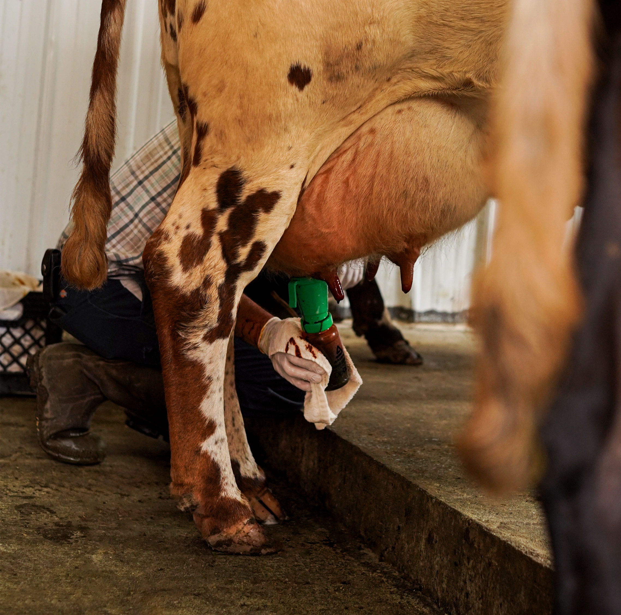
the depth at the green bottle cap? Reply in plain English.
That's 2.03 m.
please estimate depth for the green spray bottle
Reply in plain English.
Close to 2.03 m.
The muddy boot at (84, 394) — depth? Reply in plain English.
Roughly 2.27 m.
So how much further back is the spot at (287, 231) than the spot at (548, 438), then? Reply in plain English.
Looks like 0.83 m.
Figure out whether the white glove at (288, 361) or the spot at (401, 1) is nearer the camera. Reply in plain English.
That would be the spot at (401, 1).
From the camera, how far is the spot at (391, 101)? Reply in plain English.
Around 1.79 m.
